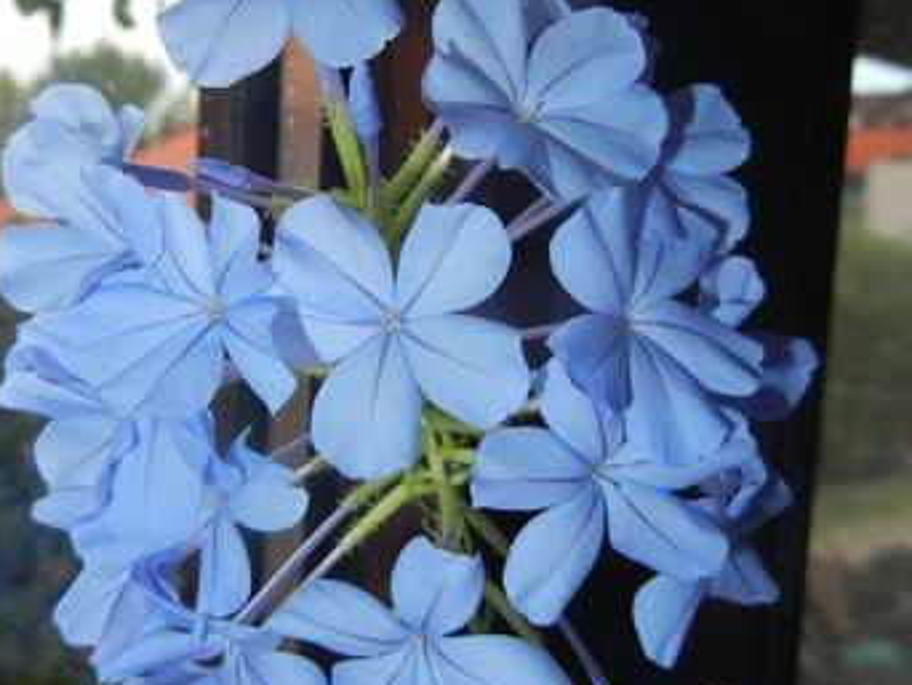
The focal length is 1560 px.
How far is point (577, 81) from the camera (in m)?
0.205
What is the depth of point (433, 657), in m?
0.209
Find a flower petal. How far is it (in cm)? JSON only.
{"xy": [334, 273], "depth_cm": 19.3}
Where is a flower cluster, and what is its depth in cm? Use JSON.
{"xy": [401, 382], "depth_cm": 19.3}
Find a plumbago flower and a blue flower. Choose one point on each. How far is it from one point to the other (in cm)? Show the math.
Plumbago flower: at (398, 326), depth ≈ 19.5 cm
Blue flower: at (428, 670), depth ≈ 20.9 cm
Gap across the image ≈ 4.6 cm
Depth gap = 20.9 - 19.5 = 1.4 cm
Straight-line distance = sqrt(gap across the image^2 + depth gap^2) = sqrt(4.6^2 + 1.4^2) = 4.8 cm
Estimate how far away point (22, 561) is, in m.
0.300
